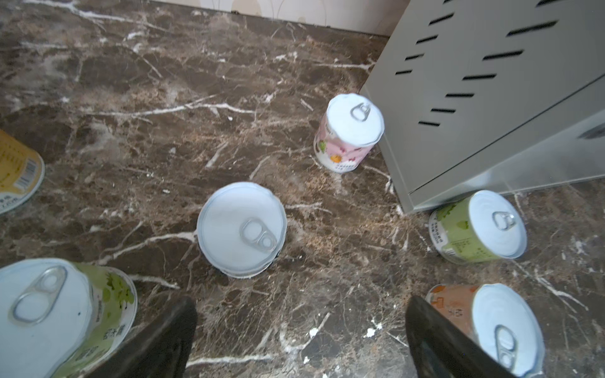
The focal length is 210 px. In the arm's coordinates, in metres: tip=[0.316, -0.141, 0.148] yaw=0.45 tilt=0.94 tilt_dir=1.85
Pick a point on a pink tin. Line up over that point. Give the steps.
Pink tin: at (350, 134)
Spot straight below the gripper: (268, 305)
Offset right in the image ≈ 0.080 m
Offset up in the image ≈ 0.167 m
Image right, in the arm's axes = (cos(yaw), sin(yaw)) = (cos(0.45), sin(0.45)) = (0.900, 0.435)
Image up, in the arm's axes = (-sin(yaw), cos(yaw)) = (-0.435, 0.900)
Move = offset right × image right + offset up × image up = 0.080 × (0.900, 0.435) + 0.167 × (-0.435, 0.900) = (-0.001, 0.185) m
Target = tip + move = (0.316, -0.141) + (-0.001, 0.185) = (0.315, 0.044) m
Length of the move = √((-0.001)² + 0.185²) = 0.185 m
Lined up before moving (within 0.02 m)? 0.185 ≥ 0.02, so no
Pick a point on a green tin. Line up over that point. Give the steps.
Green tin: at (478, 226)
Spot straight below the gripper: (268, 305)
Offset right in the image ≈ 0.223 m
Offset up in the image ≈ 0.071 m
Image right, in the arm's axes = (cos(yaw), sin(yaw)) = (cos(0.45), sin(0.45)) = (0.900, 0.435)
Image up, in the arm's axes = (-sin(yaw), cos(yaw)) = (-0.435, 0.900)
Move = offset right × image right + offset up × image up = 0.223 × (0.900, 0.435) + 0.071 × (-0.435, 0.900) = (0.170, 0.161) m
Target = tip + move = (0.316, -0.141) + (0.170, 0.161) = (0.486, 0.020) m
Length of the move = √(0.170² + 0.161²) = 0.234 m
Lined up before moving (within 0.02 m)? 0.234 ≥ 0.02, so no
